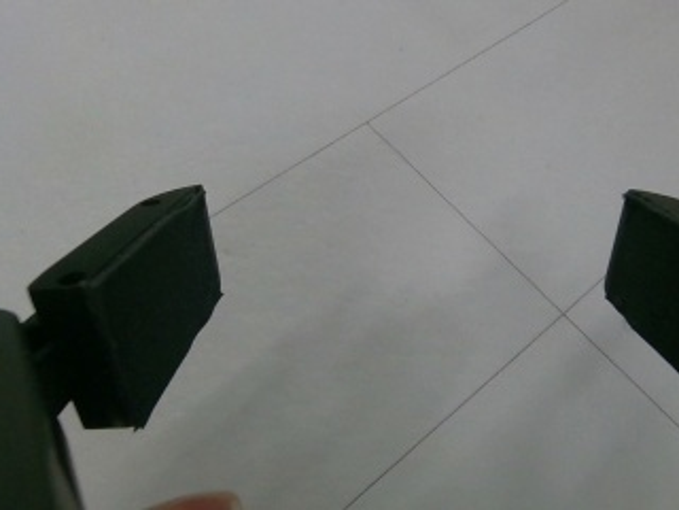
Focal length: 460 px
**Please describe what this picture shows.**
The picture shows two dark gripper jaws held open above a pale grey surface marked with thin, straight, dark lines, with a small part of a skin-toned, rounded object at the bottom edge.

**Find the depth of point column 304, row 64. I need it in meters. Round it.**
Depth: 0.18 m.

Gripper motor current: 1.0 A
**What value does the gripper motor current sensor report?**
The gripper motor current sensor reports 1.0 A.

**How far away does the table at column 378, row 96 sit from the point where this was shot (meters)? Round it.**
About 0.17 m from the camera.

**How far is point column 540, row 487 from where the picture was taken (meters)? Round it.**
About 0.11 m.

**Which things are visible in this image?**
Two dark gripper jaws, a pale surface with thin dark lines, and part of a rounded, skin-toned object are visible.

**Give me the depth of point column 671, row 438. I need it in meters. Round it.**
0.11 m from the camera.

